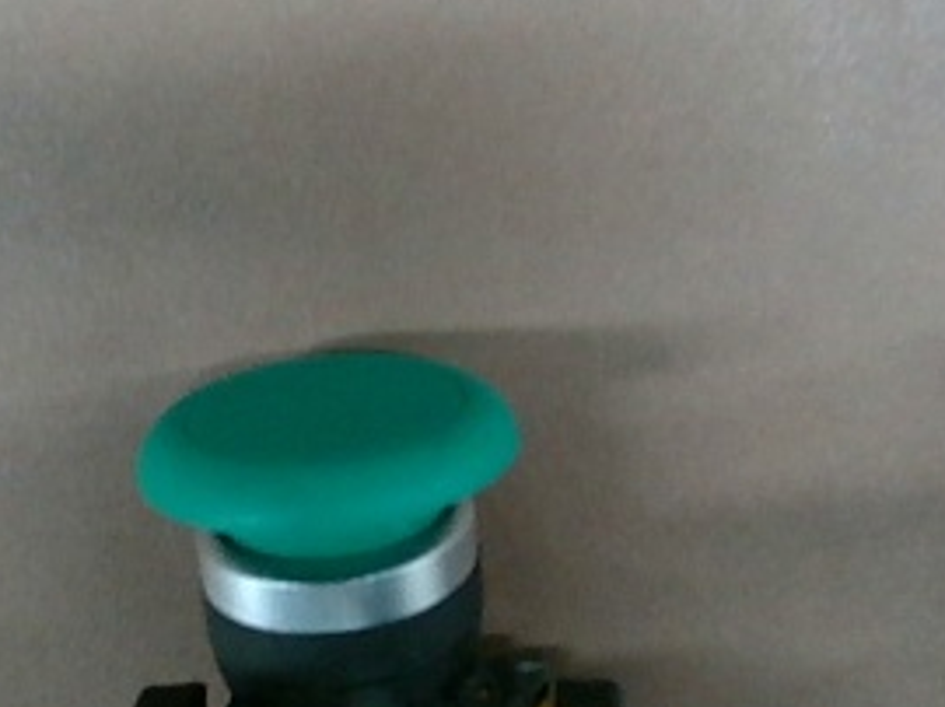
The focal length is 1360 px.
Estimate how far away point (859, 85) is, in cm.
15.3
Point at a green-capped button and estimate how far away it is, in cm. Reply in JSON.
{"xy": [323, 463], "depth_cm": 13.3}
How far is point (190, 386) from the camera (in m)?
0.16
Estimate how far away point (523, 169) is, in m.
0.16
